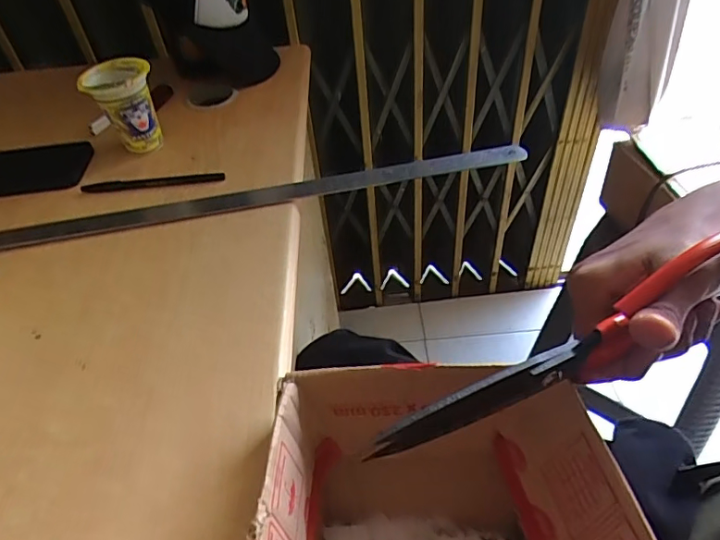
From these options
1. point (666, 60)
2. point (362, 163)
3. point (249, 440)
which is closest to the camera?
point (249, 440)

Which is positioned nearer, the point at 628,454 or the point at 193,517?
the point at 193,517

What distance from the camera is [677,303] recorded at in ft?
0.769

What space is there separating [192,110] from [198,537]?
19.50 inches

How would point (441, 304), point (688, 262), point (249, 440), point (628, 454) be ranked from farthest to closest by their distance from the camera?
1. point (441, 304)
2. point (628, 454)
3. point (249, 440)
4. point (688, 262)

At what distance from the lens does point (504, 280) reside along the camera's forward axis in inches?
58.14

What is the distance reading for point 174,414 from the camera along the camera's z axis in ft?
1.108

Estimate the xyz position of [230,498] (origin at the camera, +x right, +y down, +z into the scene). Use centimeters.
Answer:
(-7.5, 13.4, 30.0)

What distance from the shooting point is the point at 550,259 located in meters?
1.362

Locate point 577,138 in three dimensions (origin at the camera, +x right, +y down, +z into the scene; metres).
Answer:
(0.465, -0.282, 1.100)

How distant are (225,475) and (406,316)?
1089 mm

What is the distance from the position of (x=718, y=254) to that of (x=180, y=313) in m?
0.346

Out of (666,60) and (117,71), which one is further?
(666,60)

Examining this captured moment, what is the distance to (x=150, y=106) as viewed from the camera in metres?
0.537

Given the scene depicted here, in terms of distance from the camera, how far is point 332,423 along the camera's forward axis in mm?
338

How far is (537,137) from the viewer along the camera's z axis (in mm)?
1100

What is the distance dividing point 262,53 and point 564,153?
748mm

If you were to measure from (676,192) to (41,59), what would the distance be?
1014mm

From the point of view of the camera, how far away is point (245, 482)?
308 mm

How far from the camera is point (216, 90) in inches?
26.73

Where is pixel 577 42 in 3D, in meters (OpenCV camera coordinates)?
(0.426, -0.444, 1.006)

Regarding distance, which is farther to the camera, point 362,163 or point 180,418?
point 362,163

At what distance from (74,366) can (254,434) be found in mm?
151
